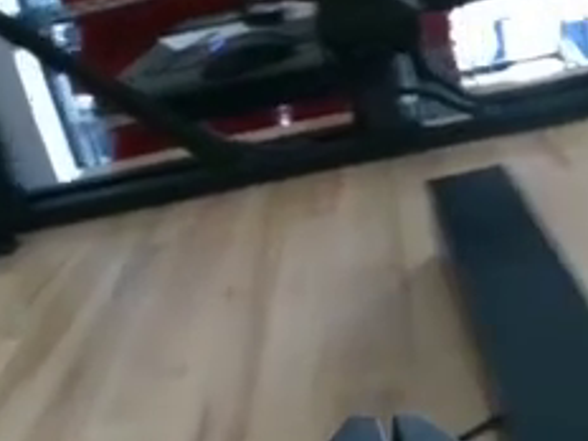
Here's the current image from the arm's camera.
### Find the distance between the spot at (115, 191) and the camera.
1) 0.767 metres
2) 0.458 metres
1) 0.767 metres

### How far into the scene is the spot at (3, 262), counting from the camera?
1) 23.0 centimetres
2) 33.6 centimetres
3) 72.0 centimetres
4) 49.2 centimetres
3) 72.0 centimetres

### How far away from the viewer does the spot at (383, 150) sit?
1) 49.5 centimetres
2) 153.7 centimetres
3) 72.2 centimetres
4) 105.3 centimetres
3) 72.2 centimetres

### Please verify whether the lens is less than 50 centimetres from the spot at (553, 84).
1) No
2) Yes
1) No

